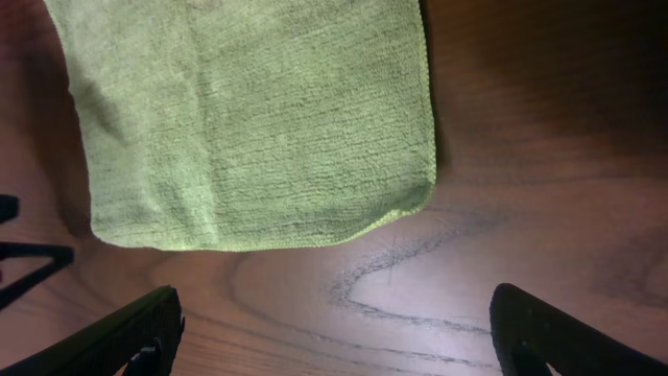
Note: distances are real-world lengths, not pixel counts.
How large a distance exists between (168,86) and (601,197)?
0.884ft

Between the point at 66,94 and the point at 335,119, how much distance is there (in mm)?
274

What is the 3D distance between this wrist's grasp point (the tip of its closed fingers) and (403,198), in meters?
0.10

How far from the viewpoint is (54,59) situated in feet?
1.01

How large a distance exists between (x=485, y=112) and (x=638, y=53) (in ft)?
0.19

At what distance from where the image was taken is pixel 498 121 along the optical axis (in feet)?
0.52

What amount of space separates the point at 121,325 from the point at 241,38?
189 millimetres

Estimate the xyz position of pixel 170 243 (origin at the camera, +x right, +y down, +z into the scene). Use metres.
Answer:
(-0.128, 0.046, 0.269)

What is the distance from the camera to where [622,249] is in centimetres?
14.3

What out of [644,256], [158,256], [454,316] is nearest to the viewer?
[644,256]

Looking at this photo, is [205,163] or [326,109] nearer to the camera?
[326,109]

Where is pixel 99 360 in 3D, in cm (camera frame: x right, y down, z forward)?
(-4.4, 3.3, 6.4)

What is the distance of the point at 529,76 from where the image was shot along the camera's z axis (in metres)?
0.15

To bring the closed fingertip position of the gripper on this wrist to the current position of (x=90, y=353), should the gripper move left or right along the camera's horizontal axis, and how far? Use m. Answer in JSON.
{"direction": "left", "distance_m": 0.044}

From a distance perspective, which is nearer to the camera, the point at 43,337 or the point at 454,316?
the point at 454,316

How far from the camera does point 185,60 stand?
237 mm

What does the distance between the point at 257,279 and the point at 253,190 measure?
63 millimetres

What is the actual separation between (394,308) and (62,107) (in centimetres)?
34.2

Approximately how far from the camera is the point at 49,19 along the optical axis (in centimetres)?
30.1

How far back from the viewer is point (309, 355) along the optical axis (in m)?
0.23

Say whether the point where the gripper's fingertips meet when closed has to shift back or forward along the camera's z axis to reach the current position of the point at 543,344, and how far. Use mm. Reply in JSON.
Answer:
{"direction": "back", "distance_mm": 23}

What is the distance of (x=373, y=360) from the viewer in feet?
0.67

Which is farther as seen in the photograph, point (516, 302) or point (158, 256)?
point (158, 256)

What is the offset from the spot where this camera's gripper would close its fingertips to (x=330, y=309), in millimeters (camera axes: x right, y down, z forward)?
(0, 43, 119)

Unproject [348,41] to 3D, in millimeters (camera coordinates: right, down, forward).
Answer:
(9, -78, 183)

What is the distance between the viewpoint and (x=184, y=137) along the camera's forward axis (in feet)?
0.81

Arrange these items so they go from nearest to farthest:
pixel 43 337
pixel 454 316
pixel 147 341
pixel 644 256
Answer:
pixel 147 341
pixel 644 256
pixel 454 316
pixel 43 337
